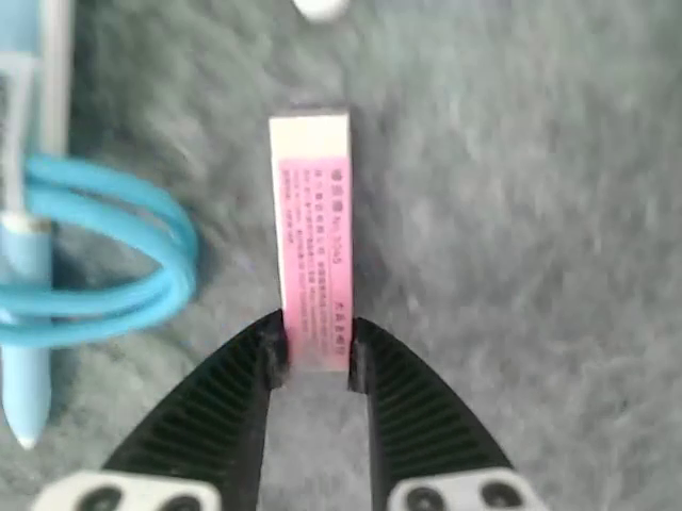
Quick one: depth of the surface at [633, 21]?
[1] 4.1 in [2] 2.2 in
[1]
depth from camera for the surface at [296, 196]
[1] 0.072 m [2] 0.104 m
[2]
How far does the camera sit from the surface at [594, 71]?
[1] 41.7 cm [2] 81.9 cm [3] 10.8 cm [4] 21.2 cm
[3]
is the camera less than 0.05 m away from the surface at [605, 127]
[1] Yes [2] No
[2]
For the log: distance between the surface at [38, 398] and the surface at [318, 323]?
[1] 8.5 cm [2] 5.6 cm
[1]
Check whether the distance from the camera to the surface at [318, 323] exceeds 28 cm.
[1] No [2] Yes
[1]
